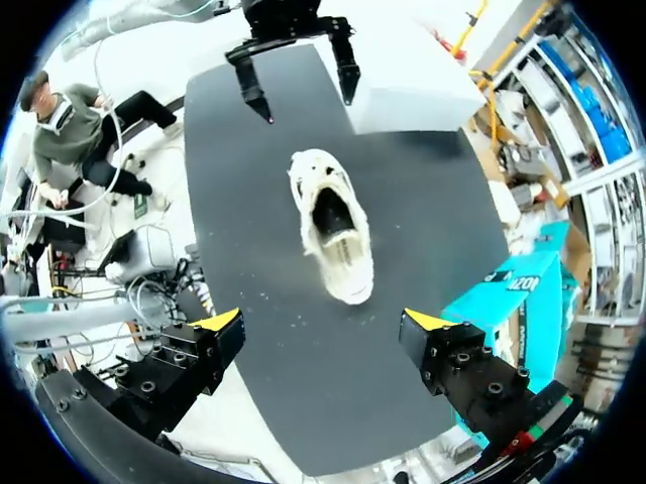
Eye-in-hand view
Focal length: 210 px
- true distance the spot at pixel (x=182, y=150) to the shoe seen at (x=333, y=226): 142.7 cm
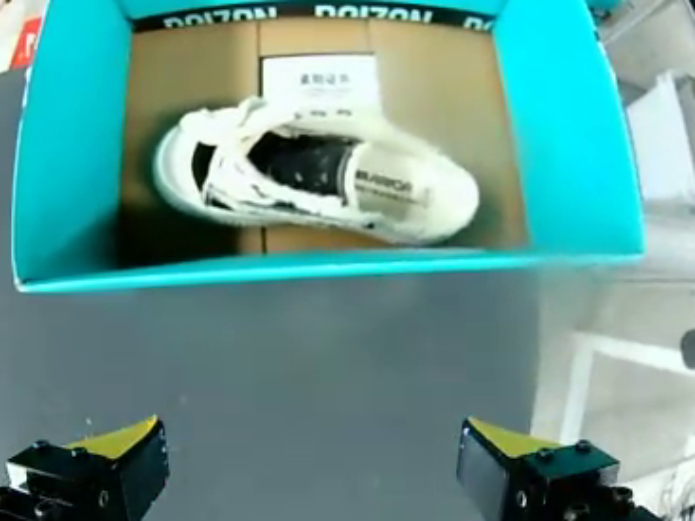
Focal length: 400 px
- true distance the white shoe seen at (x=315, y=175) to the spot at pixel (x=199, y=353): 18.8 cm
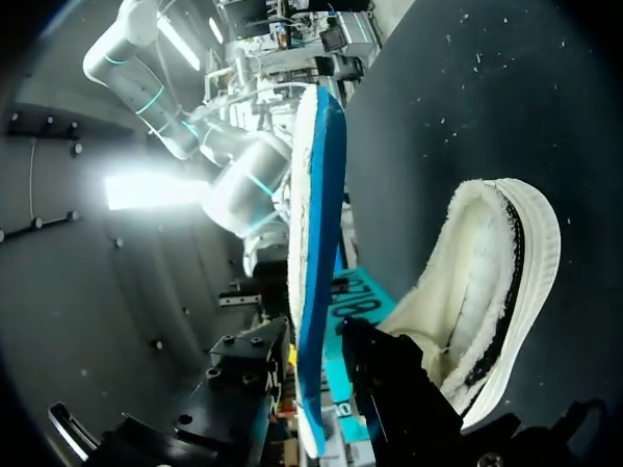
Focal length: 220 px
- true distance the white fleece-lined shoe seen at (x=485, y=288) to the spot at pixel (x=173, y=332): 357.6 cm
